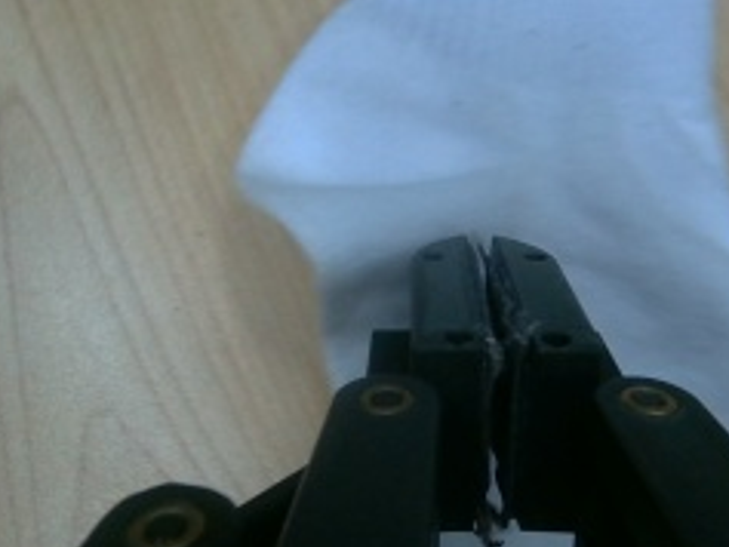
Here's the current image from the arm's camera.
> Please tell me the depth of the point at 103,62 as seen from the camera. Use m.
0.126 metres
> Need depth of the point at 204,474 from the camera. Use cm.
10.9 centimetres
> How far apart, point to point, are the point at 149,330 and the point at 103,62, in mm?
51 millimetres
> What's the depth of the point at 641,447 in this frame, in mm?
62 millimetres
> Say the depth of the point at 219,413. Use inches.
4.4 inches
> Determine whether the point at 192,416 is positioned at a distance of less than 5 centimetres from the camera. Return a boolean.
false
